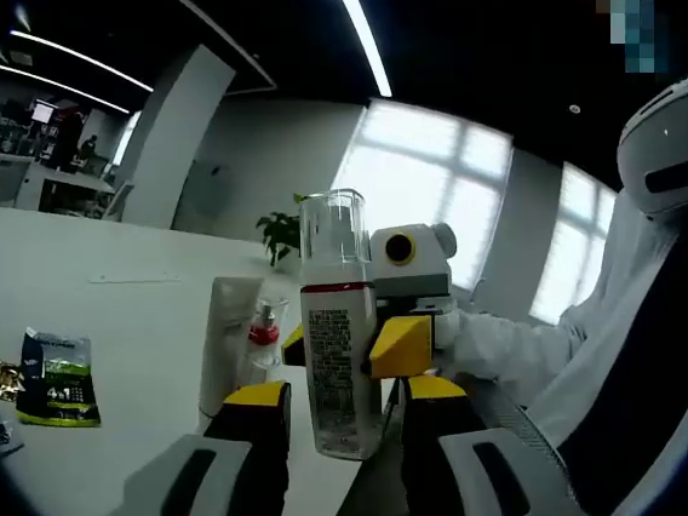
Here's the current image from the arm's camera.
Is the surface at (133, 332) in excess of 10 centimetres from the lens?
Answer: yes
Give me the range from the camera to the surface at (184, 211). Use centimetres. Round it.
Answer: Roughly 327 centimetres from the viewpoint.
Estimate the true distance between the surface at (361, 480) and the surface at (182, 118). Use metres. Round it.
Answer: ~3.34 metres
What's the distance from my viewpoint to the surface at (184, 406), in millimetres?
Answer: Roughly 227 millimetres from the viewpoint.
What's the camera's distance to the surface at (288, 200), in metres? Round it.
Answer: Close to 2.86 metres.
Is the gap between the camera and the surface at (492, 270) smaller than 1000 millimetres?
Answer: no
